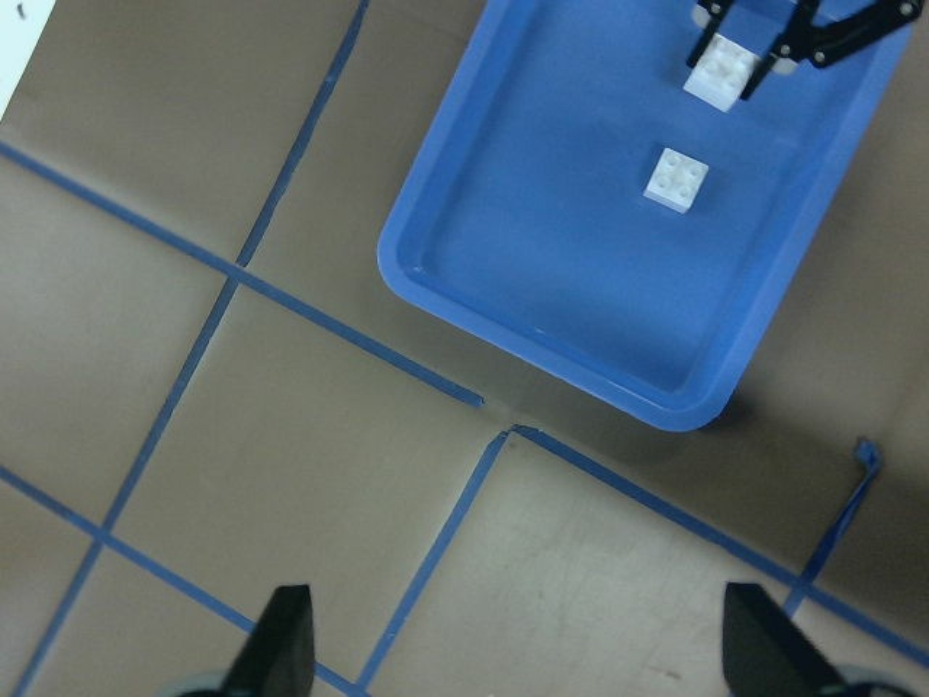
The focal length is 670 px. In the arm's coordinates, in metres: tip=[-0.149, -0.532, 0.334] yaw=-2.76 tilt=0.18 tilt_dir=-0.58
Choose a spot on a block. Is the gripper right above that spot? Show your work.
Block: pixel (678, 174)
Spot straight below the gripper: (538, 443)
Gap right in the picture ~ 0.102 m
Gap up in the picture ~ 0.189 m
Picture right, in the arm's axes = (cos(yaw), sin(yaw)) = (cos(-2.76), sin(-2.76)) = (-0.928, -0.372)
Picture up, in the arm's axes = (-sin(yaw), cos(yaw)) = (0.372, -0.928)
Move = gap right * picture right + gap up * picture up = 0.102 * (-0.928, -0.372) + 0.189 * (0.372, -0.928) = (-0.024, -0.213) m
New position = tip + move = (-0.149, -0.532) + (-0.024, -0.213) = (-0.173, -0.745) m
Length of the move = sqrt((-0.024)**2 + (-0.213)**2) = 0.214 m
Lined up (within 0.02 m)? 0.214 >= 0.02, so no
